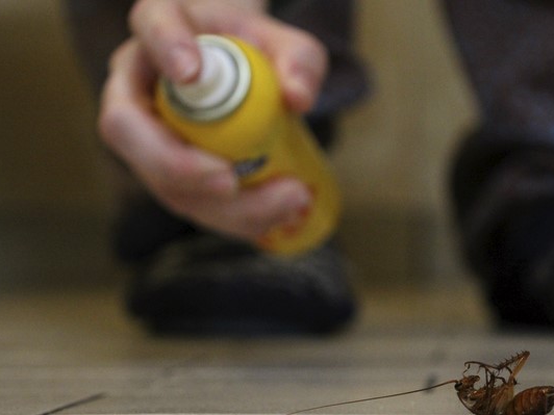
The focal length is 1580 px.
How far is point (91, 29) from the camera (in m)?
0.882
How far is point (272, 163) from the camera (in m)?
0.725
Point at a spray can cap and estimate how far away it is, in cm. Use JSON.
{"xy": [213, 81], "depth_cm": 66.3}
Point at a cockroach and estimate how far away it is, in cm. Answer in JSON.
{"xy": [490, 394], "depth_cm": 50.3}
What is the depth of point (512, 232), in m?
0.887
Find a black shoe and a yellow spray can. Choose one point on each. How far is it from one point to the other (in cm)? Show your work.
Black shoe: pixel (240, 290), depth ≈ 83.3 cm
Yellow spray can: pixel (252, 132), depth ≈ 68.3 cm
Gap in the image plane ≈ 7.1 cm
Depth gap = 83.3 - 68.3 = 15.0 cm
Distance = sqrt(gap in the image plane^2 + depth gap^2) = sqrt(7.1^2 + 15.0^2) = 16.6 cm
